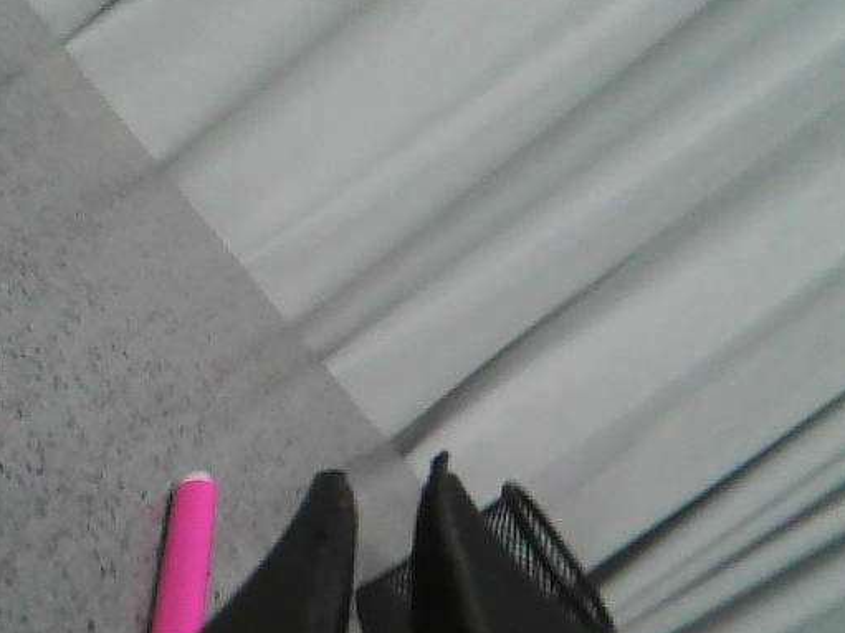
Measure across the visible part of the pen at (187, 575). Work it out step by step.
Real size: about 1.6 cm
Edge pixels: (159, 571), (209, 579)
Size in the image = sqrt((209 - 159)^2 + (579 - 571)^2) = 51 px
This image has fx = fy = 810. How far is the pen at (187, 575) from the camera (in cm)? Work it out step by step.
Depth = focal length * real size / size in the image = 810 * 1.6 / 51 = 25.4 cm
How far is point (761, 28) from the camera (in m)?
0.607
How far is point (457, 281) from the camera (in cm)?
63.8
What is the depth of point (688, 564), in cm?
74.1
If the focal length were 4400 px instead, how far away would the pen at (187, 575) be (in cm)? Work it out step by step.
Depth = focal length * real size / size in the image = 4400 * 1.6 / 51 = 138.0 cm
